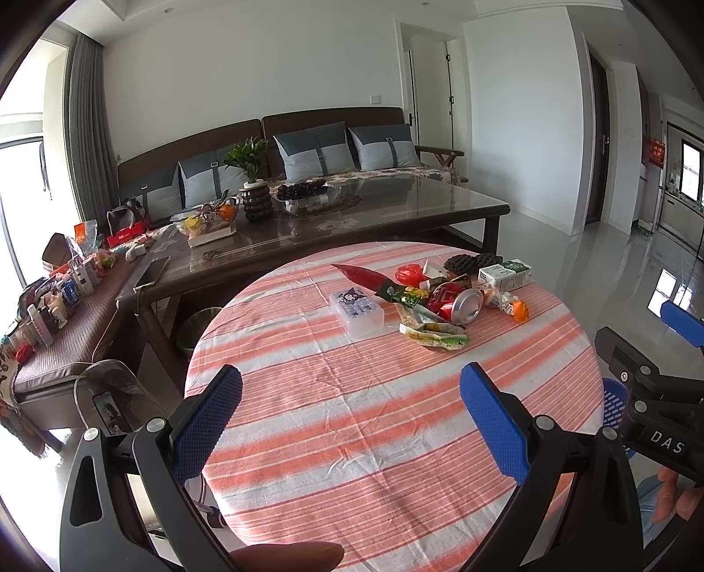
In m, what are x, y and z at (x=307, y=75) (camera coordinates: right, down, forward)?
(-0.378, -1.875, 1.725)

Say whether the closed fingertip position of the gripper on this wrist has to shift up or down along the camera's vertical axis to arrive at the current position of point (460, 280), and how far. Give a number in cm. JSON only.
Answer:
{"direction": "up", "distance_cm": 5.9}

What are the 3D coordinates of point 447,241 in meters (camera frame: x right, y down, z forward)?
(0.440, -0.246, 1.175)

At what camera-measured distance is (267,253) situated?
0.63 m

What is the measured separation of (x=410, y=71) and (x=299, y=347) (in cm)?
393.3

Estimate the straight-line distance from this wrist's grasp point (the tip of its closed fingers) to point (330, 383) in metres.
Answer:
0.21

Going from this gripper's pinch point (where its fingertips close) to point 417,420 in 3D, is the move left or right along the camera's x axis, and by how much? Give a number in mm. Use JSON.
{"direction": "right", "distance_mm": 74}

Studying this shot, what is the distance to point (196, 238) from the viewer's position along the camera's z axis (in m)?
0.73

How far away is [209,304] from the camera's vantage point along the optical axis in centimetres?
90.3

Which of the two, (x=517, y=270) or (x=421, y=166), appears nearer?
(x=517, y=270)

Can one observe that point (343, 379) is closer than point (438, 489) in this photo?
No

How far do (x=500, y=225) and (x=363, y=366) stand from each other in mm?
2201

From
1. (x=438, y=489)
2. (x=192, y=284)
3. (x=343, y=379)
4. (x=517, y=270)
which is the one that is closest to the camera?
(x=438, y=489)

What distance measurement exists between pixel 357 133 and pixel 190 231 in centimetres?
179.4

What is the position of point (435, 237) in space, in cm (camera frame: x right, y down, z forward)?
(39.3, -26.6, 120.3)

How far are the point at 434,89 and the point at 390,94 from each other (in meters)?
1.08

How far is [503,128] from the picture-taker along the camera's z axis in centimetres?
210.6

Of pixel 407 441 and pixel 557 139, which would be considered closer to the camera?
pixel 407 441

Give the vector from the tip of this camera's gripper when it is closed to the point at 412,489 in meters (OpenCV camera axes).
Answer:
(0.059, 0.151, 0.074)

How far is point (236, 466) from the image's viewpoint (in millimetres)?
230

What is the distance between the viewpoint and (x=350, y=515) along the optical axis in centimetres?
18.7

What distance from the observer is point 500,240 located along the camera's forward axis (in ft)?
5.84

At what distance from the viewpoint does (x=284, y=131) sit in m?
1.84

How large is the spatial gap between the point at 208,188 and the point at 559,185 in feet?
9.75

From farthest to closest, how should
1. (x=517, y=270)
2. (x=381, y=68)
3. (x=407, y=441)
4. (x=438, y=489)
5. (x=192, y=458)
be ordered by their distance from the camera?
(x=381, y=68) → (x=517, y=270) → (x=407, y=441) → (x=438, y=489) → (x=192, y=458)

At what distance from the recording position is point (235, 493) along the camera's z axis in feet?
0.66

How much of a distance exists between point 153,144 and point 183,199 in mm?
641
